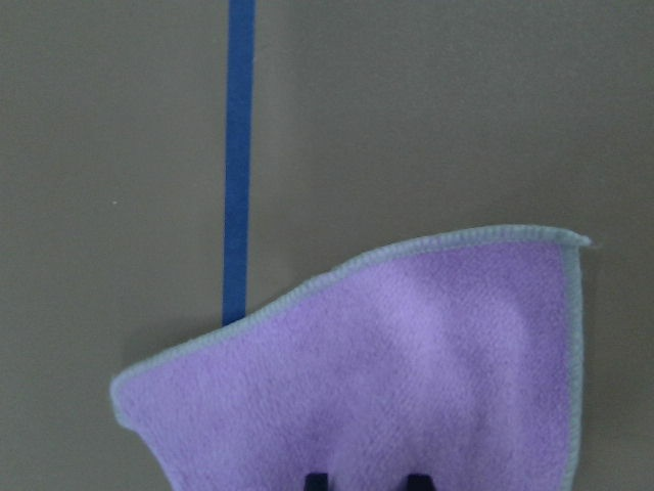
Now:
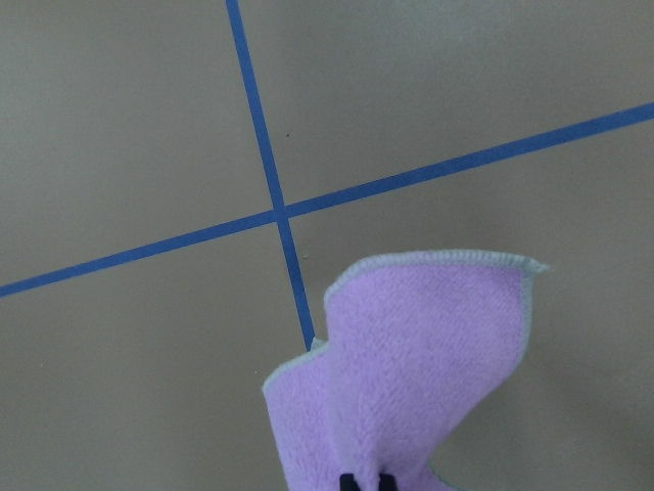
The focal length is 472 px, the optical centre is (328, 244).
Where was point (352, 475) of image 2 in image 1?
moved
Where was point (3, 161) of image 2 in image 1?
out of view
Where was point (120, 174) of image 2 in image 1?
out of view
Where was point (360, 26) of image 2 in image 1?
out of view
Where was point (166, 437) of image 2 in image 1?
out of view
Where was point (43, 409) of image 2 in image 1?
out of view
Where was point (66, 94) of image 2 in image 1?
out of view
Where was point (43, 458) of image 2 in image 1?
out of view
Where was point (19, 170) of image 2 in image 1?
out of view
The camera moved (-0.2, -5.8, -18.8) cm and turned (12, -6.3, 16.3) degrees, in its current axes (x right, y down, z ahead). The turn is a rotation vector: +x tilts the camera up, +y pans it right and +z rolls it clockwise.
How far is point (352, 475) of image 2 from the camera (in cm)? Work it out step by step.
Match in image 1: it moved, so can't triangulate
Depth ≈ 16.6 cm
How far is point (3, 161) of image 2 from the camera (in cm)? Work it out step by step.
Match in image 1: out of view, so can't triangulate
Depth ≈ 45.1 cm
